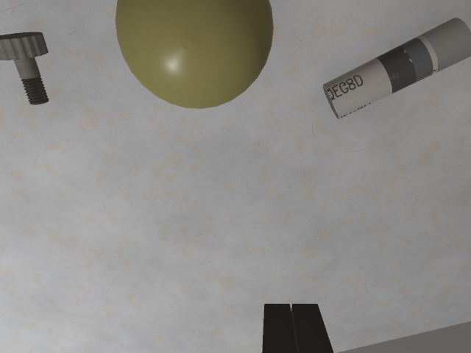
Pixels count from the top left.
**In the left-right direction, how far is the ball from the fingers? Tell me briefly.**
1.3 in to the left or so.

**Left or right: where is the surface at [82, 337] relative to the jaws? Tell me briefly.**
Left.

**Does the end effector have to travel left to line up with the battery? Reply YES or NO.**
NO

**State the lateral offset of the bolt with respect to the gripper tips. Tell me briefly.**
Something like 5.0 in to the left.

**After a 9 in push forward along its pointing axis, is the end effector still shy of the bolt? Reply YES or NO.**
NO

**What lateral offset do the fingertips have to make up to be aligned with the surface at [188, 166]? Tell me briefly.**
For the surface at [188, 166]: 2.0 in to the left.

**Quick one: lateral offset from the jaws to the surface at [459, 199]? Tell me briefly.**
About 5.3 in to the right, I think.

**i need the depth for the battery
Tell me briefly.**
6.7 in, roughly.

